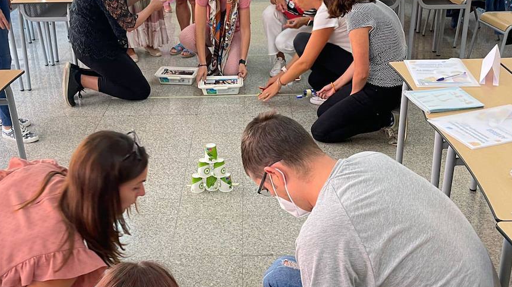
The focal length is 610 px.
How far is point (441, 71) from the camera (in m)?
2.764
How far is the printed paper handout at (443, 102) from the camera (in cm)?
248.4
